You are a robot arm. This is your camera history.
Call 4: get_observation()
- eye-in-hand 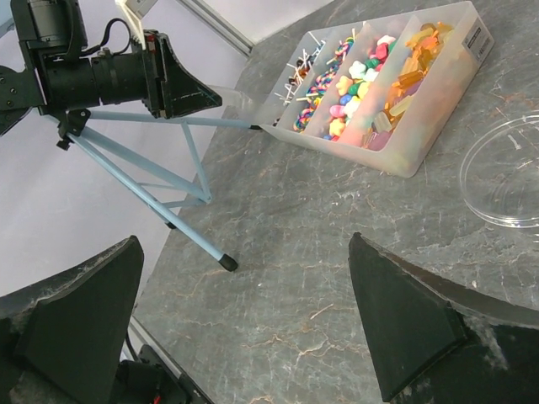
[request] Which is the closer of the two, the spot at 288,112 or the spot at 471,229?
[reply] The spot at 471,229.
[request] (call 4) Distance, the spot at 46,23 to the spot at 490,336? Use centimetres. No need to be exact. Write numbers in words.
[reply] Forty-six centimetres.
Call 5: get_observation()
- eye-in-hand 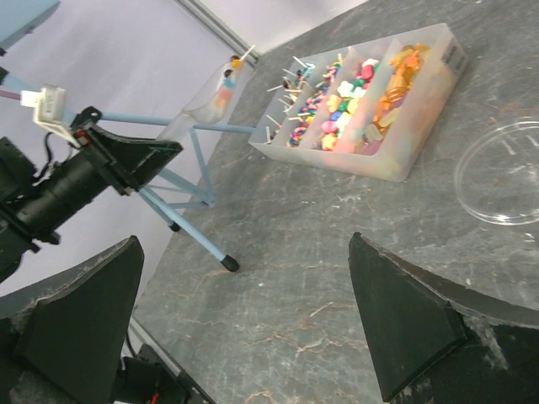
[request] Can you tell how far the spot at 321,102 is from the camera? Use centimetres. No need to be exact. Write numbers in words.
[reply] Fifty-four centimetres.
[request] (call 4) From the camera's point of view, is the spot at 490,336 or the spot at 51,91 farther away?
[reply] The spot at 51,91.
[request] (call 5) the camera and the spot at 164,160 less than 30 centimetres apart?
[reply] No.
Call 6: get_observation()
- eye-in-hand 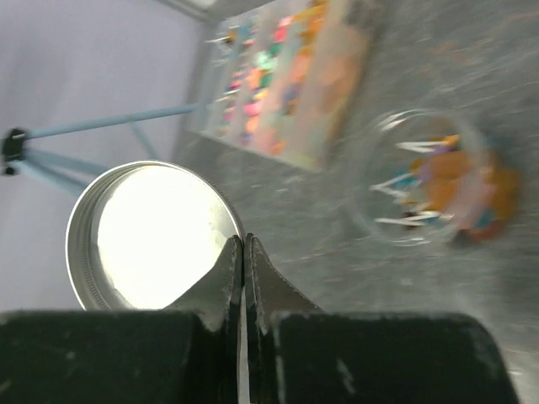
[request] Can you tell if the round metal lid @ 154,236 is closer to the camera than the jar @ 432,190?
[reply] Yes.
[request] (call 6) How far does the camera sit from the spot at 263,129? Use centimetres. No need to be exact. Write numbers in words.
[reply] Forty-one centimetres.
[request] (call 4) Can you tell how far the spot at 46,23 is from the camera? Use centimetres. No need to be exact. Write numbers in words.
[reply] Thirty-seven centimetres.
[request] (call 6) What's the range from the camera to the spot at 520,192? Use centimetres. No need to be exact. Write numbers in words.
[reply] Twenty-two centimetres.
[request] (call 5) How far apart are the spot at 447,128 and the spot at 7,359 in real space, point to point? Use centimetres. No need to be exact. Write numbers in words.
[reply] Forty-three centimetres.
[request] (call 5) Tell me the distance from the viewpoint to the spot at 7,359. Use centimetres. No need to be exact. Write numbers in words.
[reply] Six centimetres.
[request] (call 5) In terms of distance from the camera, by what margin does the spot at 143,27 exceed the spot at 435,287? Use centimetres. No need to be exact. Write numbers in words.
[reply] Seventy-four centimetres.
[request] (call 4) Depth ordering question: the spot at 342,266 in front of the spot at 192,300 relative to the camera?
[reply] Yes.
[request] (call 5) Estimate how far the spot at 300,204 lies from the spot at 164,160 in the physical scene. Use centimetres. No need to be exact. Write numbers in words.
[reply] Twenty centimetres.
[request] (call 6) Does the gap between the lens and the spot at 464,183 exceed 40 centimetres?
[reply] No.
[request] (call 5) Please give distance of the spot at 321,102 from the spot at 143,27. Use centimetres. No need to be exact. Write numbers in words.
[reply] Fifty-four centimetres.
